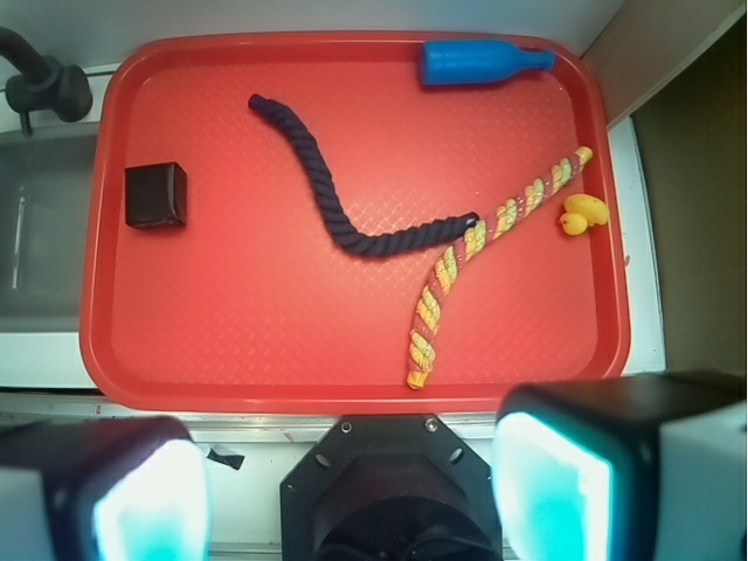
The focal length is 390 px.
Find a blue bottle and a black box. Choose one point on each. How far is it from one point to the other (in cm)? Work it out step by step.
Blue bottle: pixel (478, 61), depth ≈ 29.2 cm
Black box: pixel (156, 194), depth ≈ 27.6 cm
Offset in the image plane ≈ 26.5 cm
Depth offset = 29.2 - 27.6 = 1.6 cm
Distance = √(offset in the image plane² + depth offset²) = √(26.5² + 1.6²) = 26.5 cm
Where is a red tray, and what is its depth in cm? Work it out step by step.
Pixel: (235, 327)
Edges: (89, 226), (619, 221)
Size in the image = √((619 - 89)² + (226 - 221)²) = 530 px
Actual size ≈ 40.4 cm
Depth = focal length × actual size / size in the image = 390 × 40.4 / 530 = 29.7 cm
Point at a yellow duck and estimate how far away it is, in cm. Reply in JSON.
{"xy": [581, 215], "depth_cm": 28.5}
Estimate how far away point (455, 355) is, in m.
0.290
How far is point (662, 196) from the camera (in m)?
0.299
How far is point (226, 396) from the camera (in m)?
0.274
